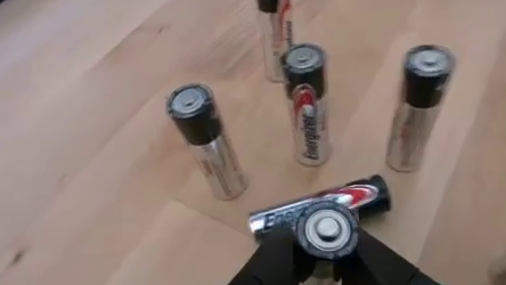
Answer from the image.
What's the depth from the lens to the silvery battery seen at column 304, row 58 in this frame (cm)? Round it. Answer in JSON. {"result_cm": 11}
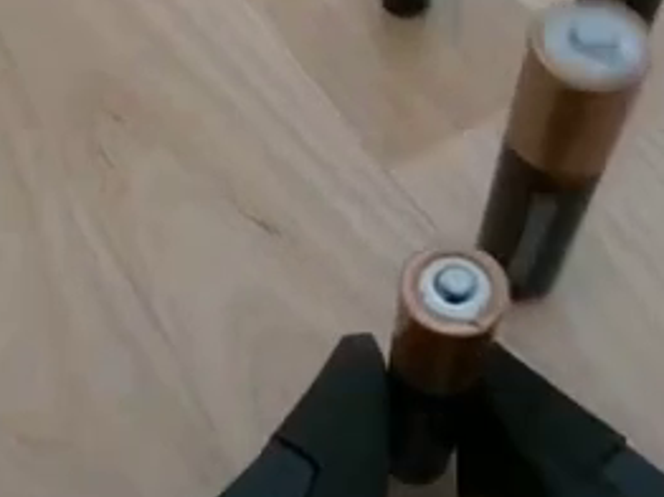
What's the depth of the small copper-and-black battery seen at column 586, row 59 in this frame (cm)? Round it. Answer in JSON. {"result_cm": 9}
